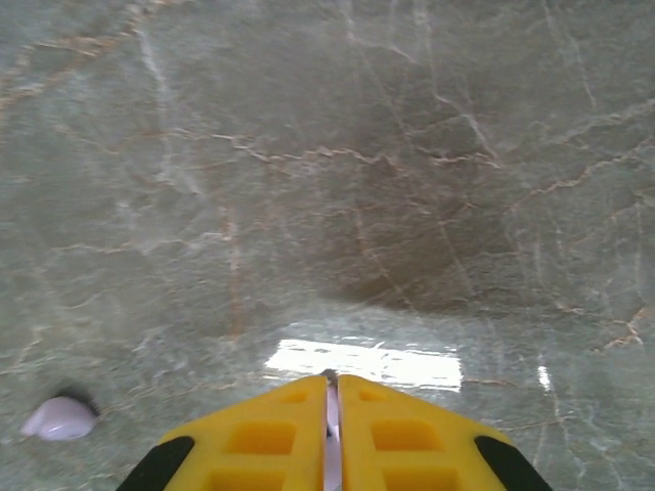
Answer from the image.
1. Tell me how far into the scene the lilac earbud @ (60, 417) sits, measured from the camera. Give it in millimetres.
139 mm
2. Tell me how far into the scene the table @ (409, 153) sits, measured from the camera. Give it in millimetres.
99 mm
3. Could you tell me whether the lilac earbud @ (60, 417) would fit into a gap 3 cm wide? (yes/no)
yes
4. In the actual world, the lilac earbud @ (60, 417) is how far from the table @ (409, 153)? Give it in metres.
0.147 m
